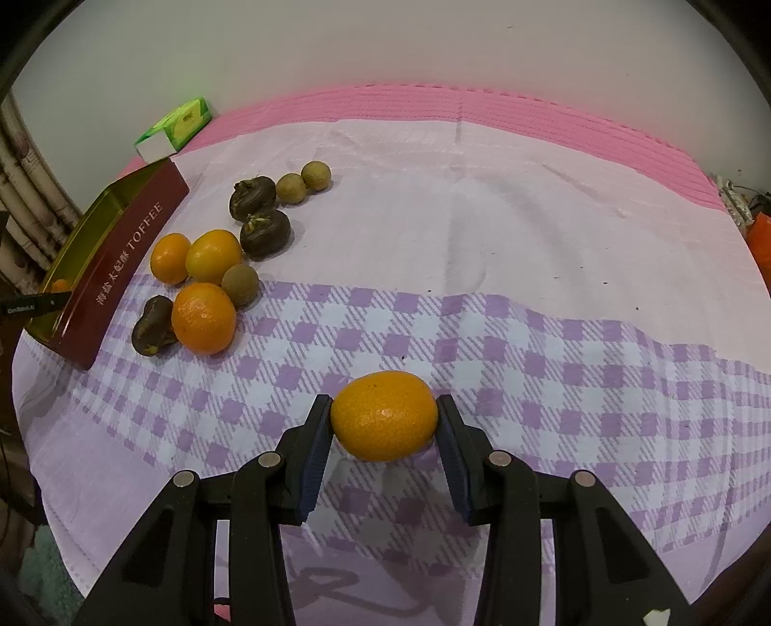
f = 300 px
**For a two-finger grasp, how wide is the orange at x=384, y=416 in metres?**
0.038

**Which is further into the scene, the dark brown fruit at x=266, y=231 or the orange at x=384, y=416?**
dark brown fruit

**What's the distance between the orange at x=384, y=416 and the dark brown fruit at x=266, y=231 in metres?**
0.144

